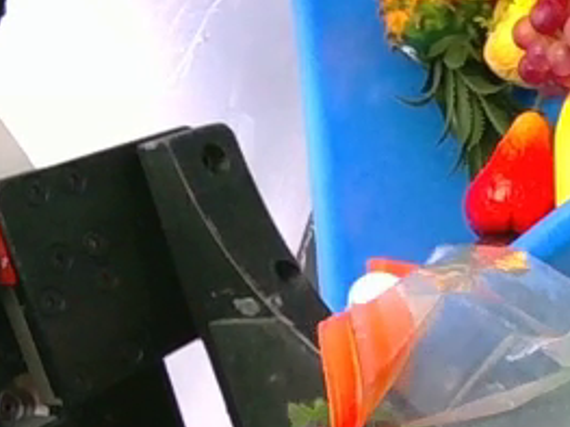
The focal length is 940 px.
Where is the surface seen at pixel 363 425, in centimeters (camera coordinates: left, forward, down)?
(-1.1, 13.5, 3.1)

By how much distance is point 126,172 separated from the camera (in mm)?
223

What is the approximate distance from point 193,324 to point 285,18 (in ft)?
2.05

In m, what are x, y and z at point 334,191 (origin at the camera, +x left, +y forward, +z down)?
(-0.030, 0.543, -0.011)

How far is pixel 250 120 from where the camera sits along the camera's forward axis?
2.678 feet

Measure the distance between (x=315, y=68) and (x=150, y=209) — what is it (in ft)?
1.31

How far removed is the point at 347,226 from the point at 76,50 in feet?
1.05

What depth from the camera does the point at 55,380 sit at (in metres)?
0.20

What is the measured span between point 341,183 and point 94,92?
283mm

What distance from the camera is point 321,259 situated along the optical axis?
51.9 centimetres

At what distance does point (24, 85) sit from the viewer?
0.74 metres

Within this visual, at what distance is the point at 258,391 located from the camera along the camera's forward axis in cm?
20.8

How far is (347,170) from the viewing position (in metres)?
0.56

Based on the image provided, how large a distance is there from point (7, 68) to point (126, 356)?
0.56 meters

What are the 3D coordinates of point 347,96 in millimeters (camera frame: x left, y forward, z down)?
(-41, 606, -72)

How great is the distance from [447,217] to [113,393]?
38.7 cm

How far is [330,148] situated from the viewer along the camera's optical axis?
566 mm

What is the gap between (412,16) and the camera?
0.61 m
